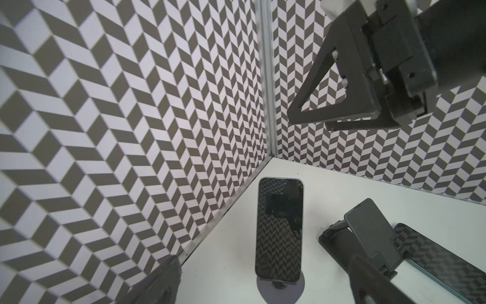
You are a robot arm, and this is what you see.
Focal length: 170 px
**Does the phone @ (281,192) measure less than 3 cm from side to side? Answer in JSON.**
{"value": false}

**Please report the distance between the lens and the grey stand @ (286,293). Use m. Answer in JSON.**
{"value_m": 0.298}

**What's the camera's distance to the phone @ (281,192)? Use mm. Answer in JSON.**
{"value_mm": 264}

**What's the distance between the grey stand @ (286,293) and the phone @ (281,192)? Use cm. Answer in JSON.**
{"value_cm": 17.4}

